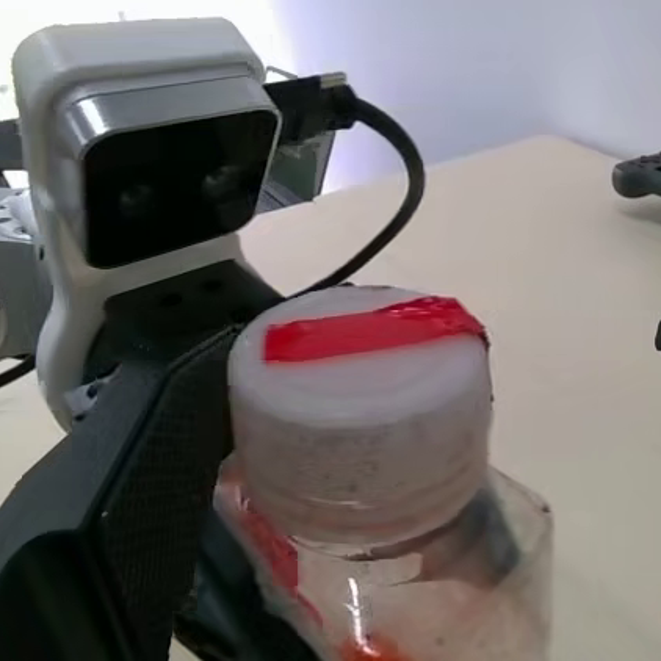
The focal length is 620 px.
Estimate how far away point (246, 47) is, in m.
0.131
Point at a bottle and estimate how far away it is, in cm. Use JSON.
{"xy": [392, 547], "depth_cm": 8.9}
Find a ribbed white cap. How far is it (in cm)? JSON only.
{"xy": [364, 448], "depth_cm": 8.1}
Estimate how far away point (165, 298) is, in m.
0.156
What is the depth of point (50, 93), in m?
0.114
